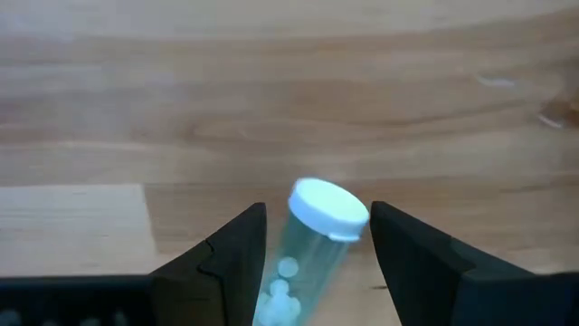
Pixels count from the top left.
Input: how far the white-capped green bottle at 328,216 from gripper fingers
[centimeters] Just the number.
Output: 0.5
